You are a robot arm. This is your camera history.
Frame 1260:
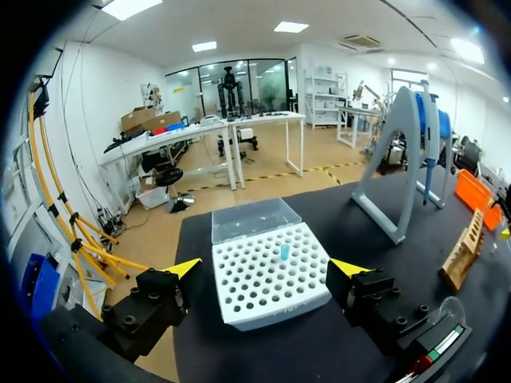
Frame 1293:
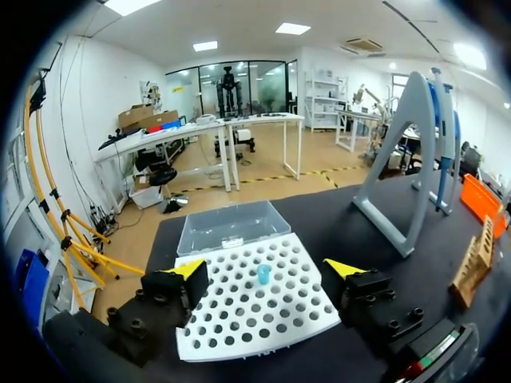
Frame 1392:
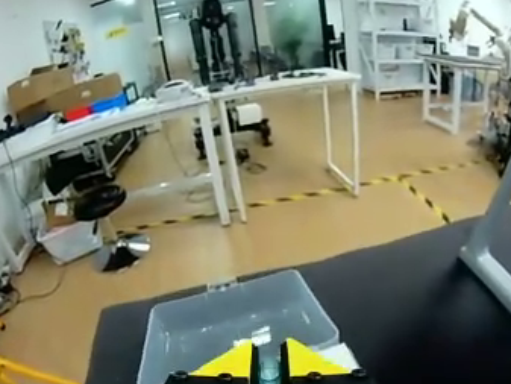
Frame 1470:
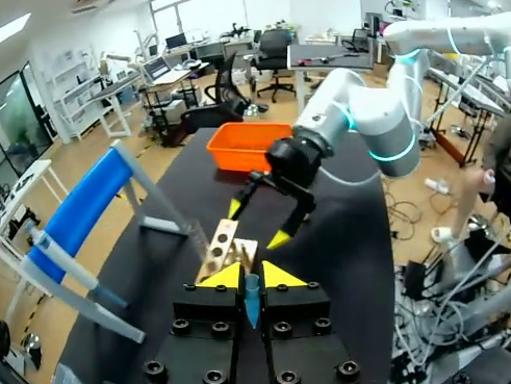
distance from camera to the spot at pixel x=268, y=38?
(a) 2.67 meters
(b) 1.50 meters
(a)
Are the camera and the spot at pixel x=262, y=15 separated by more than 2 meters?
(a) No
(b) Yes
(b)
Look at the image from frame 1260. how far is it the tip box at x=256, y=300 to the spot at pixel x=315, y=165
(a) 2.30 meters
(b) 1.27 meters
(a)
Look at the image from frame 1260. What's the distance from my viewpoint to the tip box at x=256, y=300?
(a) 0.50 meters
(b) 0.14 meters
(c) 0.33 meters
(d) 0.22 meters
(b)
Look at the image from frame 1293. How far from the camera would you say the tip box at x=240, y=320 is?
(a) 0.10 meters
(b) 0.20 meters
(a)
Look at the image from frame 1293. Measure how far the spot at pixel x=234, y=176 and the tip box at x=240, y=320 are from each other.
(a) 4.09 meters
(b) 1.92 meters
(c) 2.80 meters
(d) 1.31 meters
(b)
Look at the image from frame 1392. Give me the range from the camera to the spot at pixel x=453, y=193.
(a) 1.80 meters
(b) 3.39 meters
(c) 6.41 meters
(a)
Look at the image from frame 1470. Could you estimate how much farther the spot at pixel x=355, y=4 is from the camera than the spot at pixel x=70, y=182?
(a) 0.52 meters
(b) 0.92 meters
(b)
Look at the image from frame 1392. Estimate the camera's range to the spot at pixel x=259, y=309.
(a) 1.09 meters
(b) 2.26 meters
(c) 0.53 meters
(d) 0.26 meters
(d)
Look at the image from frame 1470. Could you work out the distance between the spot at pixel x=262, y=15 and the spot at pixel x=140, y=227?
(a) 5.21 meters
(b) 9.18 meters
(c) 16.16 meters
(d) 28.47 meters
(a)
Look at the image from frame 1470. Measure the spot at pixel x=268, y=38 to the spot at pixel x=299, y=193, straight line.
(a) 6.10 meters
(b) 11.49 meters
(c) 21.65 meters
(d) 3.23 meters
(d)
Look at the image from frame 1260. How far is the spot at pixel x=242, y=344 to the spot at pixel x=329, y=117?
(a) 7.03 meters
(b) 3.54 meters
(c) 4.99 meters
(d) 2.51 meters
(c)
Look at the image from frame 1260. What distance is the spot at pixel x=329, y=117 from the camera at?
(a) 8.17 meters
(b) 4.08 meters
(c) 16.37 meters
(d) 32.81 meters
(b)
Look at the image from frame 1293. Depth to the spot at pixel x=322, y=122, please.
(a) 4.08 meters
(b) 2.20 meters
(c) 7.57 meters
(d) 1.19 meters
(a)
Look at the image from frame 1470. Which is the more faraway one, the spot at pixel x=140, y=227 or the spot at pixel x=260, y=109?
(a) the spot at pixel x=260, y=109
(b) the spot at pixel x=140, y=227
(a)
